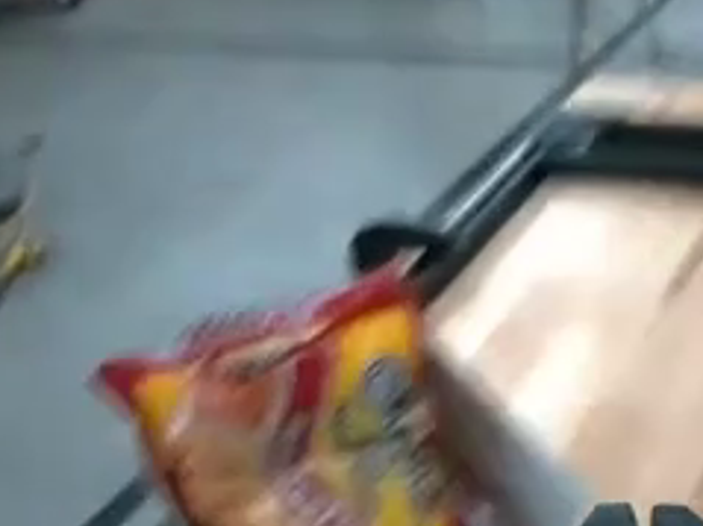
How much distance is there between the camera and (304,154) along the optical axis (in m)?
3.296

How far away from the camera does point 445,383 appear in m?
0.430

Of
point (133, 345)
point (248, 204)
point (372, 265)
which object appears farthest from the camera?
point (248, 204)

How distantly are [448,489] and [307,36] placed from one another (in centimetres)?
409.3

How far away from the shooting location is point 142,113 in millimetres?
3958

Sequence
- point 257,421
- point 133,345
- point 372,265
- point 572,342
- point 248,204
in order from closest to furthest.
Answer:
point 257,421 < point 572,342 < point 372,265 < point 133,345 < point 248,204

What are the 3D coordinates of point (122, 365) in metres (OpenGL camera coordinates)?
(-0.091, -0.043, -0.417)

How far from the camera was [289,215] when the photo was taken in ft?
9.613

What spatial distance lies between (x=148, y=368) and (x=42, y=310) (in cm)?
246.3

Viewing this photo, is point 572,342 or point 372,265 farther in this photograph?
point 372,265

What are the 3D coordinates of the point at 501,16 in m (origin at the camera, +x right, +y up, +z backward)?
(0.641, 1.032, -4.097)

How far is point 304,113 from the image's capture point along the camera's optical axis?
142.90 inches

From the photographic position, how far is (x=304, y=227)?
2.854m

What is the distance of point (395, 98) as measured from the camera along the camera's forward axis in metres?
3.574

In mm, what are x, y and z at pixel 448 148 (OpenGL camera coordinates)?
(320, 364, -3120)

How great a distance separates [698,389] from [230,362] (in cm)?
24.5

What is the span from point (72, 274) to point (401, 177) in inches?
38.41

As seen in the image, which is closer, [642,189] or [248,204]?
[642,189]

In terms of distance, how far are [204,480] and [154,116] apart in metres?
3.623

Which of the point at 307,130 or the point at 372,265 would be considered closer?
the point at 372,265

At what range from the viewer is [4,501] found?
6.818 ft

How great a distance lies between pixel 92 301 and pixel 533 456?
2.489m

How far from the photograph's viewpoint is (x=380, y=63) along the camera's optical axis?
3.899m
